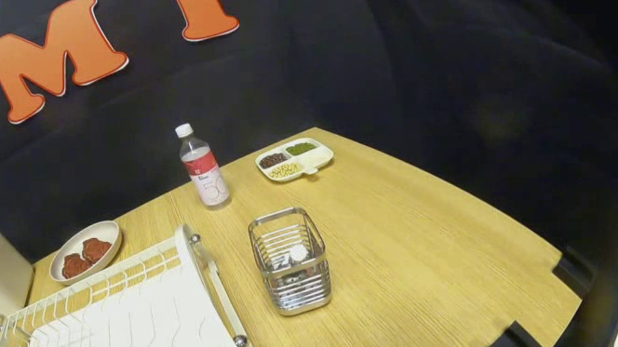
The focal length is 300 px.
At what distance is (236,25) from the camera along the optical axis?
0.712 metres

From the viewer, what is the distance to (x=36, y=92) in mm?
505

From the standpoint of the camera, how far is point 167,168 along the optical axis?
2.429 ft

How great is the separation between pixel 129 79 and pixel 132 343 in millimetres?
666

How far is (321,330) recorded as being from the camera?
285 mm

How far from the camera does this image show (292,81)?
2.744 ft

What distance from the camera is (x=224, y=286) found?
0.365 metres

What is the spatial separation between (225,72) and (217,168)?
0.367 meters

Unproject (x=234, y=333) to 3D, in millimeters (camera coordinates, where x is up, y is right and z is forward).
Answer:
(-204, -76, 288)

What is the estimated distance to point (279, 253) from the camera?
0.340 meters

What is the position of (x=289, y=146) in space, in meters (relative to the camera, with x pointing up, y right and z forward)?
(0.073, -0.042, 0.719)

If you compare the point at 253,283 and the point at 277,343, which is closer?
the point at 277,343

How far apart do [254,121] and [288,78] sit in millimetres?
174

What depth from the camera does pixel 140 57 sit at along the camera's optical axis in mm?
621

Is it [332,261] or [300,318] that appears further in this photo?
[332,261]

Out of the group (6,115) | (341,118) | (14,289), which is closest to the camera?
(14,289)

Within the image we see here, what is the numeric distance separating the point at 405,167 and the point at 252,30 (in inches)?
21.74
